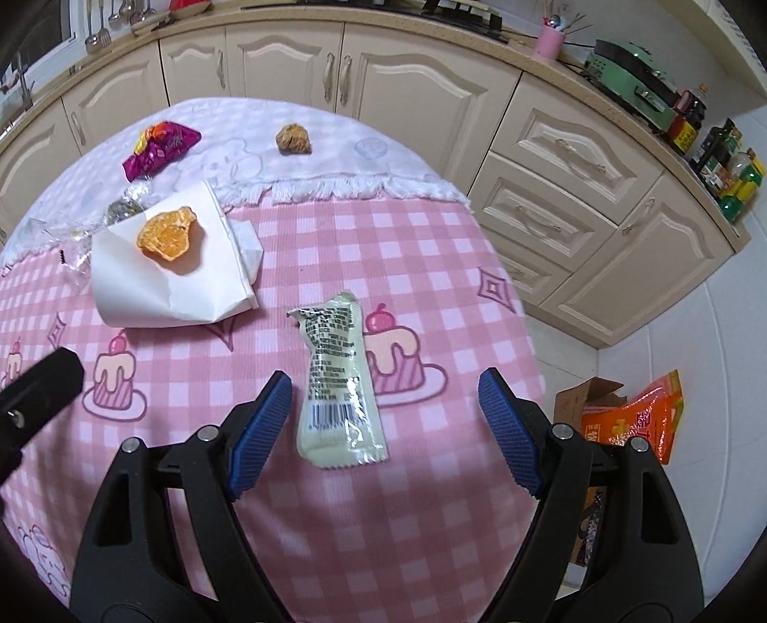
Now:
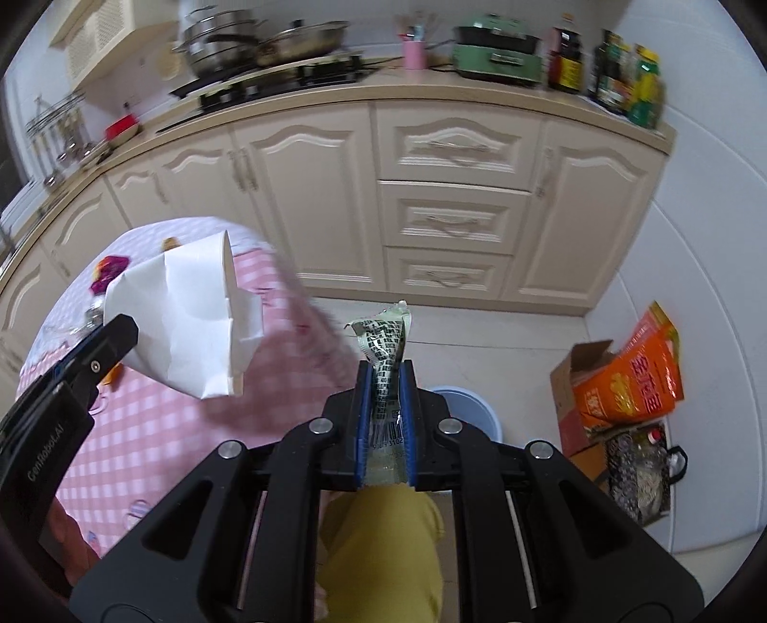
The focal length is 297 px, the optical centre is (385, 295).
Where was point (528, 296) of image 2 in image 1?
[564, 314]
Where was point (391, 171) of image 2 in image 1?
[506, 147]
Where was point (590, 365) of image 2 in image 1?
[594, 399]
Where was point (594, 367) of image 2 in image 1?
[600, 404]
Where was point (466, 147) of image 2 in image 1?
[587, 160]
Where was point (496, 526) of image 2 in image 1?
on the gripper
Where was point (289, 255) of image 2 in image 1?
hidden
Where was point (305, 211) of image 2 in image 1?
hidden
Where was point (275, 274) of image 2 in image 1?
[496, 255]
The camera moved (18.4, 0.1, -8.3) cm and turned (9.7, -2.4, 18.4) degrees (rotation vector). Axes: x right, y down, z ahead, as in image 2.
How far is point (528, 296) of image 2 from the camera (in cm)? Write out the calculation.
Same point in image 1: (564, 314)
Lens distortion: too large to triangulate
Depth: about 98.8 cm
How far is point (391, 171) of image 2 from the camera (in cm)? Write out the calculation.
Same point in image 1: (506, 147)
Lens distortion: too large to triangulate
Depth: about 71.9 cm
